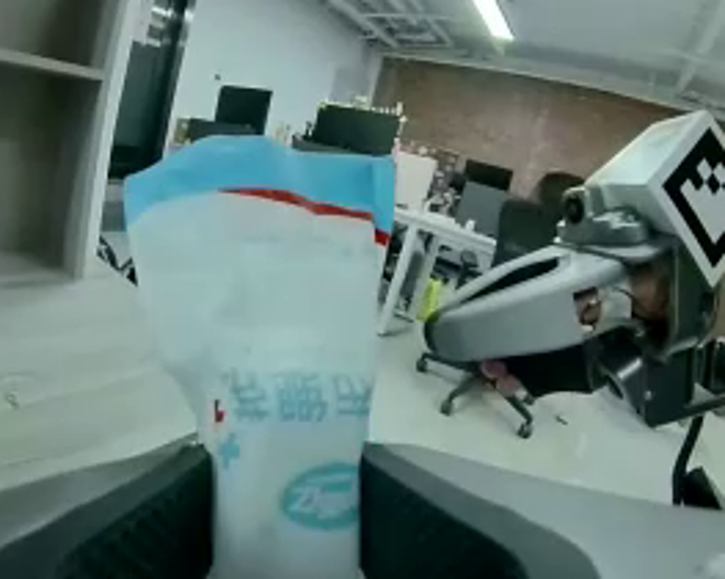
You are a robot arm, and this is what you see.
Looking at this photo, what's the depth of pixel [594, 73] (m)? Roughly is fine. Answer in a sentence.
=> Pixel [594, 73] is at a depth of 3.9 metres.
How far from the camera would you say pixel [356, 139] is (m)? Roughly is fine. Answer in a sentence.
=> Pixel [356, 139] sits 2.6 metres from the camera.
For this photo, is pixel [321, 81] or pixel [254, 62] closer to the camera? Answer in a sentence.
=> From the camera's viewpoint, the closer of pixel [321, 81] and pixel [254, 62] is pixel [254, 62].
How far is pixel [541, 9] located from pixel [254, 62] (m)? Roughly is fine. Answer in a sentence.
=> From pixel [541, 9] to pixel [254, 62] it is 2.9 metres.
